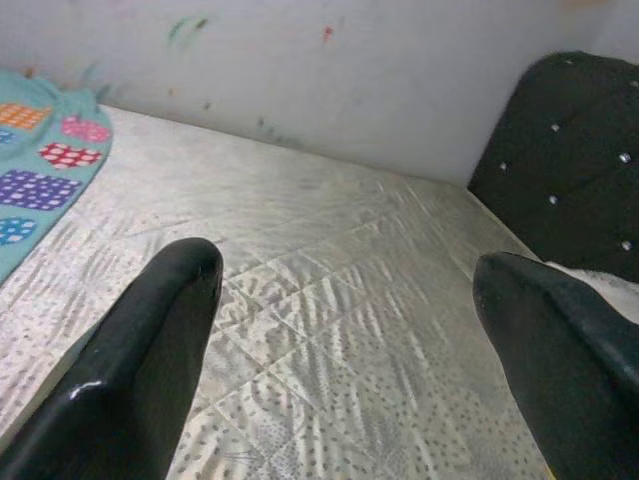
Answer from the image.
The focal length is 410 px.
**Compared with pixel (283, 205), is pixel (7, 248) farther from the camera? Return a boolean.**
False

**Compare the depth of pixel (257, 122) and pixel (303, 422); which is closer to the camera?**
It's pixel (303, 422).

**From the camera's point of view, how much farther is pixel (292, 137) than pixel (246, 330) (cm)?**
Close to 79.6 centimeters.

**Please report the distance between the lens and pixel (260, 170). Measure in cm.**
It's roughly 116.9 centimeters from the lens.

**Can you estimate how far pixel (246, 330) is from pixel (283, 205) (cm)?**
~45.9 centimeters

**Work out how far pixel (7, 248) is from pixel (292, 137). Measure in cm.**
Around 95.4 centimeters, point to point.

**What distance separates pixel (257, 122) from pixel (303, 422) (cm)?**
approx 108.9 centimeters

